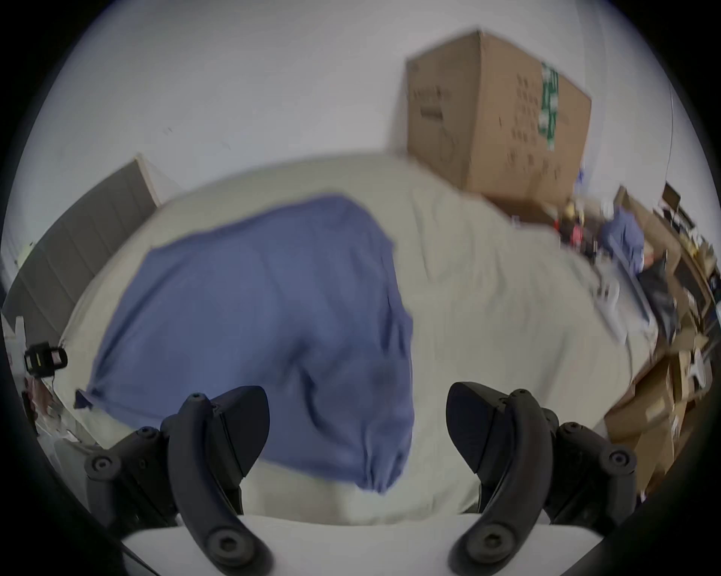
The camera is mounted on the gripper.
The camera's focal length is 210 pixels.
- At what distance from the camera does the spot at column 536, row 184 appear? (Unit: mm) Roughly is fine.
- around 490mm
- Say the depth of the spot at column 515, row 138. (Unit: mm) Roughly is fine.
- around 391mm
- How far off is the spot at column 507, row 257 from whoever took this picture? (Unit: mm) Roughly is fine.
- around 337mm
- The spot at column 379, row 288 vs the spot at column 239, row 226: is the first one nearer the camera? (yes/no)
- yes
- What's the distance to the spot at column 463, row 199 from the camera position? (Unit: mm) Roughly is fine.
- around 504mm
